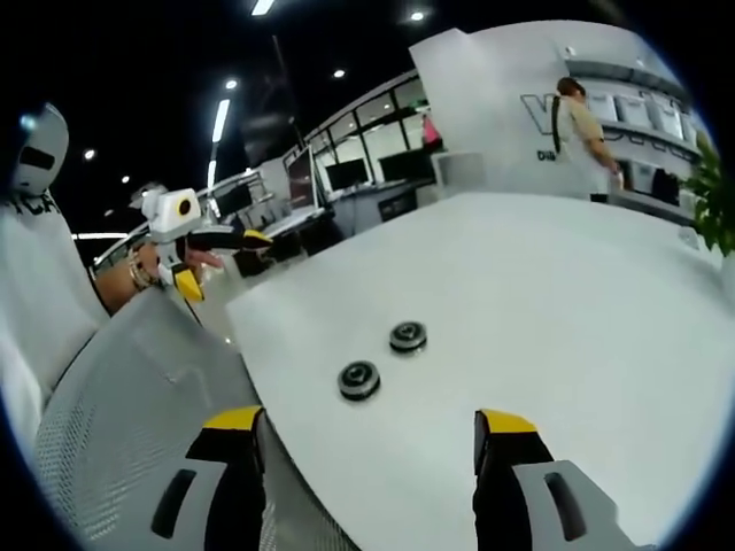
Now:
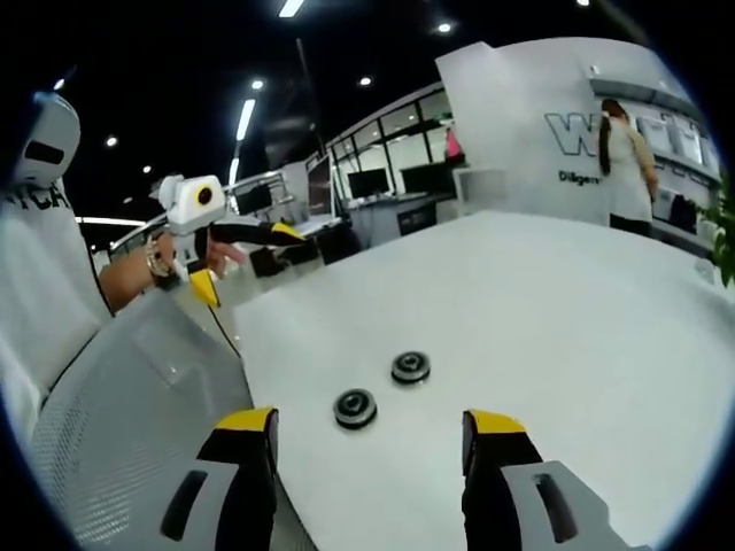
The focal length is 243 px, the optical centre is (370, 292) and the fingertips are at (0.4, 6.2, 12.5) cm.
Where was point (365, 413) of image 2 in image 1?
[369, 383]
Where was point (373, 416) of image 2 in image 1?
[376, 386]
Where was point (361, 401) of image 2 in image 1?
[364, 372]
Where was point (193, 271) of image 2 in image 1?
[178, 272]
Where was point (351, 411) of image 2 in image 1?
[356, 381]
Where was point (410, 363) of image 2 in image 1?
[407, 332]
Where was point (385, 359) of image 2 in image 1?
[382, 331]
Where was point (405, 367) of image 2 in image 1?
[403, 337]
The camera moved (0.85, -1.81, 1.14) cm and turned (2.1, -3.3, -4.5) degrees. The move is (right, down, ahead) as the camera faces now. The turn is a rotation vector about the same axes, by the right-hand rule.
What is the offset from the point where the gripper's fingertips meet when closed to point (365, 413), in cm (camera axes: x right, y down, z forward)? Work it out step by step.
Match in image 1: (369, 383)
Lens distortion: too large to triangulate
Depth ≈ 20.7 cm
Right of the camera ≈ -0.4 cm
Down from the camera ≈ 11.4 cm
From the fingertips = (right, down, depth) - fingertips = (-0.4, 11.4, 20.7) - (0.4, 6.2, 12.5) = (-0.8, 5.2, 8.2) cm
Between the fingers? no
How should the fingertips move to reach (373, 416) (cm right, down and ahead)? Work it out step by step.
Match in image 1: (376, 386)
Lens distortion: too large to triangulate
Depth ≈ 21.4 cm
Right of the camera ≈ 0.2 cm
Down from the camera ≈ 12.1 cm
From the fingertips = (right, down, depth) - fingertips = (0.2, 12.1, 21.4) - (0.4, 6.2, 12.5) = (-0.2, 5.9, 8.9) cm
Between the fingers? no
